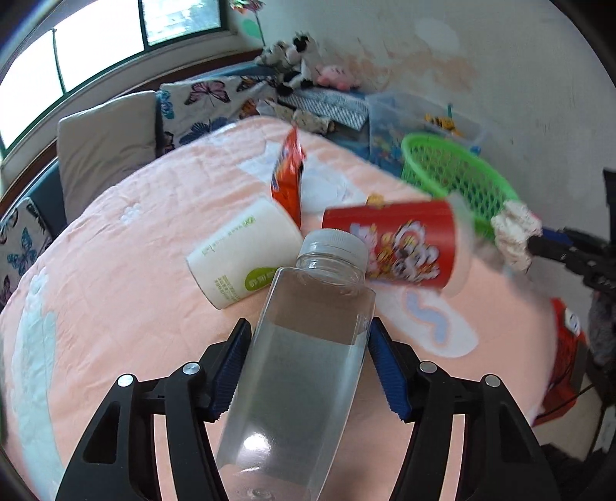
How far off is the spot at pixel (274, 311) from whoever took this picture?
Answer: Somewhere near 10.4 cm.
Quick one: depth of the spot at pixel (487, 214)?
Answer: That's 38.7 cm.
Quick one: depth of the spot at pixel (365, 434)?
Answer: It's 13.5 cm away.
How far from the camera would you say the spot at pixel (249, 158) is?
Answer: Roughly 34.0 cm from the viewpoint.
Does the spot at pixel (476, 196) lie beyond 94 cm of the camera?
Answer: No
Which one is more in the foreground, the spot at pixel (254, 88) or the spot at pixel (266, 415)?
Answer: The spot at pixel (266, 415), it seems.
